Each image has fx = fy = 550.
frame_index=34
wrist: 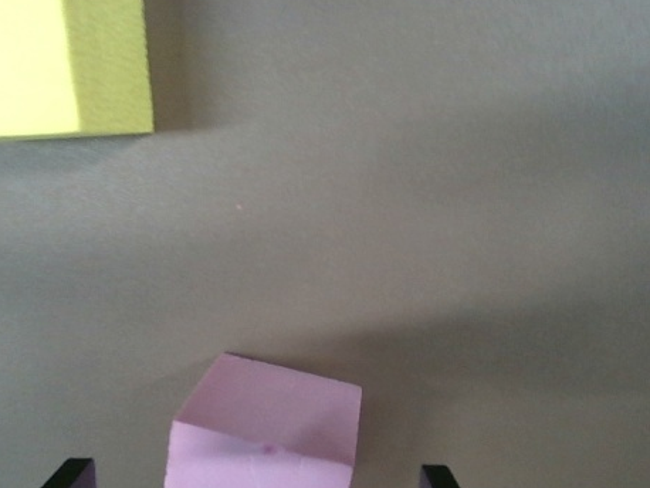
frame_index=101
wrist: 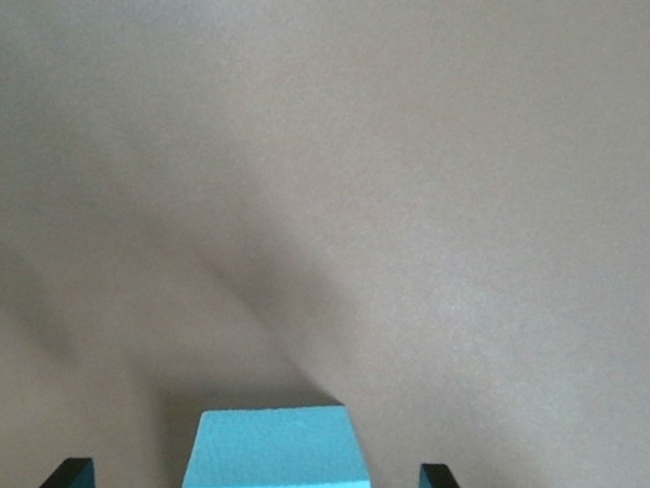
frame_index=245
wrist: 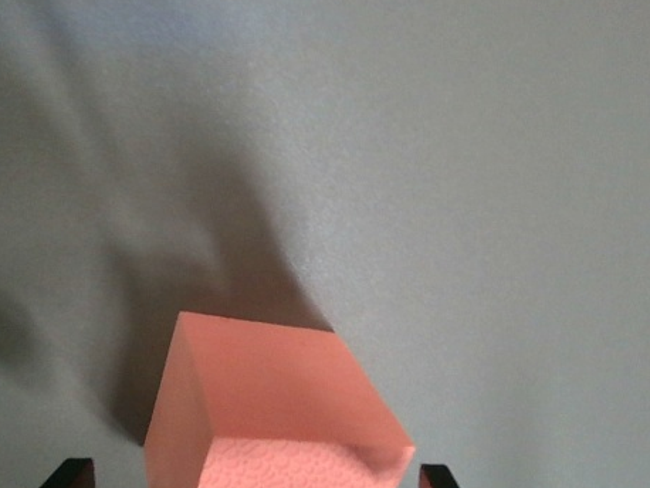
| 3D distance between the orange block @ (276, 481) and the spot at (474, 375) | 0.125 m |
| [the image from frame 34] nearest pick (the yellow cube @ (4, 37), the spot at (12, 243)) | The yellow cube @ (4, 37) |
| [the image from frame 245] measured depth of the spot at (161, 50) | 0.146 m |
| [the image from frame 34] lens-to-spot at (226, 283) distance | 0.227 m |
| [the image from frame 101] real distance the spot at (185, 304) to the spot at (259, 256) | 0.035 m |
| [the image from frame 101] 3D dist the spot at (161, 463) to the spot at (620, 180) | 0.215 m |
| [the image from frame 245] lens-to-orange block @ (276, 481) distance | 0.137 m |
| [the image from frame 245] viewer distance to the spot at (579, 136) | 0.205 m |
